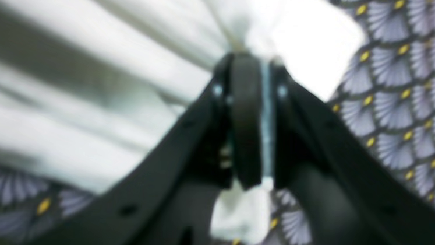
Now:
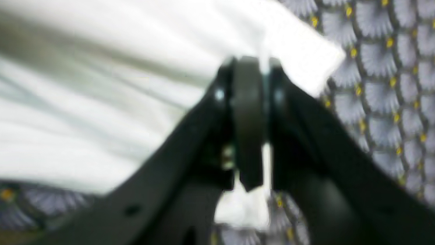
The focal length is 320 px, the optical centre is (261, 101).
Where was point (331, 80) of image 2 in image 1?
[340, 83]
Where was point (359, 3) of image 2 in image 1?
[372, 2]
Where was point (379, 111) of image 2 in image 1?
[389, 125]
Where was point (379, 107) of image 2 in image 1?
[390, 120]
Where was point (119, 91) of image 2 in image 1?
[94, 52]
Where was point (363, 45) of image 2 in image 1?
[375, 48]
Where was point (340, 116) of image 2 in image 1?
[346, 126]
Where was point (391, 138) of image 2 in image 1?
[400, 158]
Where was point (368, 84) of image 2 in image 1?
[378, 92]
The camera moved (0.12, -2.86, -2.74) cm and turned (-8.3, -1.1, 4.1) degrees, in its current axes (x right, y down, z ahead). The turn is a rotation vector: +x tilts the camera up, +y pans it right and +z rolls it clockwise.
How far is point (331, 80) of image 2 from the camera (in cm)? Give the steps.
In image 1: (340, 83)
Lens distortion: small
Corrected for the turn = (340, 83) rotated by (8.3, 1.1, -4.1) degrees = (345, 30)
Parallax in y = 30 - 80 = -50 px
Pixels from centre = 30 - 101 = -71 px
Depth = (focal length * move down - pixels from centre * move ahead) / parallax = (320 * (-2.86) - (-71) * (-2.74)) / (-50) = (-915.2 - 194.54) / (-50) = -1109.74 / (-50) = 22.2 cm
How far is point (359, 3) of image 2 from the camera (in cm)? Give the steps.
In image 1: (372, 2)
Lens distortion: small
Corrected for the turn = (372, 2) rotated by (8.3, 1.1, -4.1) degrees = (376, -61)
Parallax in y = -61 - 3 = -64 px
Pixels from centre = -61 - 101 = -162 px
Depth = (focal length * move down - pixels from centre * move ahead) / parallax = (320 * (-2.86) - (-162) * (-2.74)) / (-64) = (-915.2 - 443.88) / (-64) = -1359.08 / (-64) = 21.2 cm
